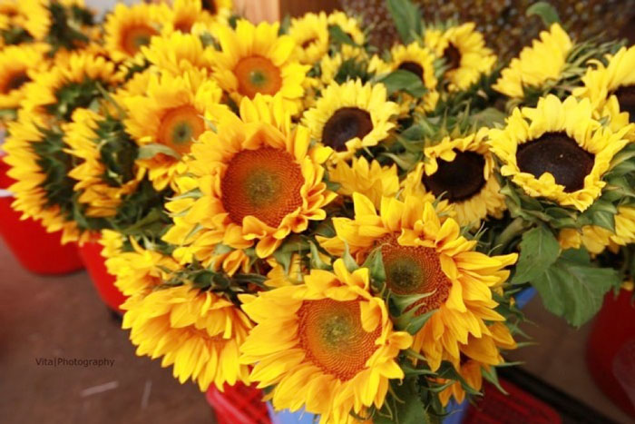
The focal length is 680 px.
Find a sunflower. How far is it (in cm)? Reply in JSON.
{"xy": [427, 270], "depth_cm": 52.0}
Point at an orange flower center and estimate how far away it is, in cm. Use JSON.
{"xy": [336, 337], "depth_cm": 50.5}
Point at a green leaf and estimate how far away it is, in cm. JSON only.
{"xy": [574, 286], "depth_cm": 60.9}
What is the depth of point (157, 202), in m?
0.770
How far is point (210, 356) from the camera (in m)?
0.602
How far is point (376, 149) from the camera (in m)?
0.666
